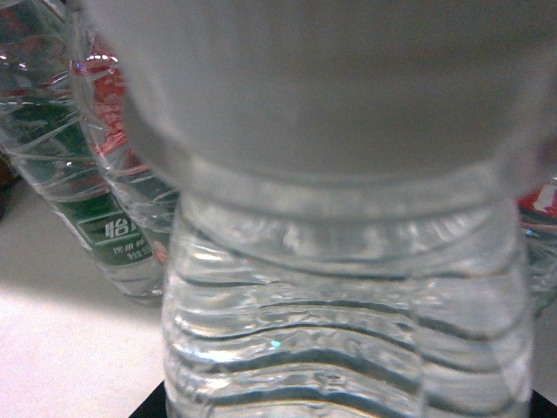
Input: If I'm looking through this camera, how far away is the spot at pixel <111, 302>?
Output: Approximately 26.2 cm.
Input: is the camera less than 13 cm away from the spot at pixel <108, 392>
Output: No.
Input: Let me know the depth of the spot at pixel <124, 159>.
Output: Approximately 12.9 cm.
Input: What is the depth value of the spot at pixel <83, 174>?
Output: Approximately 16.3 cm.
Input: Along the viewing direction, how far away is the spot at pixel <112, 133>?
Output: Approximately 12.3 cm.
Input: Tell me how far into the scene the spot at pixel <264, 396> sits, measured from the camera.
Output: Approximately 9.2 cm.
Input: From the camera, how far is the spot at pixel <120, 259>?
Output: Approximately 20.5 cm.
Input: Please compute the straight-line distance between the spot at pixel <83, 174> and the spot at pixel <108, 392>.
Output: Approximately 14.3 cm.
